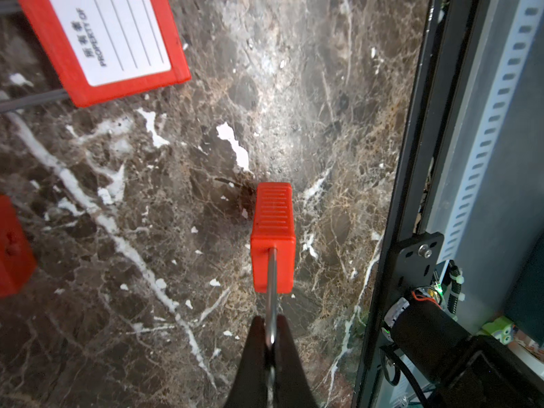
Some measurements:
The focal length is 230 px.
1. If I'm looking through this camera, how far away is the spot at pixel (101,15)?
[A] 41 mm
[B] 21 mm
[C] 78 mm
[C]
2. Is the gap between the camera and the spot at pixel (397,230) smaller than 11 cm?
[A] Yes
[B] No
[B]
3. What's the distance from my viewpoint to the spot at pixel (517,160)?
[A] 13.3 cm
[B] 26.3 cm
[B]
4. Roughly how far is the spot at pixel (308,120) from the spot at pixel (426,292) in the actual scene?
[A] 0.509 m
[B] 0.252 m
[B]
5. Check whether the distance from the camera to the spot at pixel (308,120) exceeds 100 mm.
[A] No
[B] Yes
[B]
